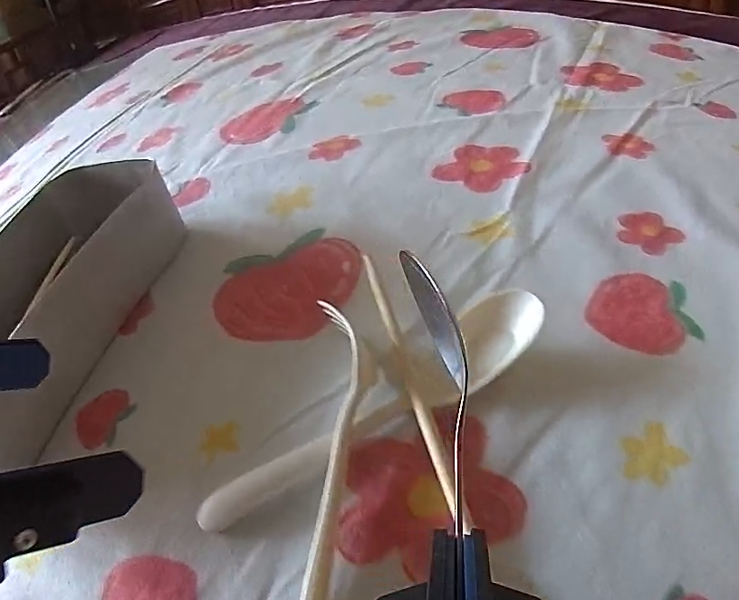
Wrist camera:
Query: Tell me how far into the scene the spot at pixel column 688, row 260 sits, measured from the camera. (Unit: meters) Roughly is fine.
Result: approx. 0.24 meters
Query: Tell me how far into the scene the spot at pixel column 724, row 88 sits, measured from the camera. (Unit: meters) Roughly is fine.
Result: approx. 0.39 meters
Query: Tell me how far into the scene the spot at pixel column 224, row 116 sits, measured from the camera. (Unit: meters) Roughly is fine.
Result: approx. 0.48 meters
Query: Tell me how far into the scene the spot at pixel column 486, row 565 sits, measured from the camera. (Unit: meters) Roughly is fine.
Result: approx. 0.10 meters
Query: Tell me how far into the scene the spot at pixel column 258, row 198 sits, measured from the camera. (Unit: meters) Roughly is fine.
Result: approx. 0.35 meters
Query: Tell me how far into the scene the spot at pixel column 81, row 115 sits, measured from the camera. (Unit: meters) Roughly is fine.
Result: approx. 0.66 meters
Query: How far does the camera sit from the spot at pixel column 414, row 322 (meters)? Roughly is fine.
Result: approx. 0.25 meters
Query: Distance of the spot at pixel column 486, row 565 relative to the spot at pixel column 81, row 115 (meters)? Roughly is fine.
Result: approx. 0.77 meters
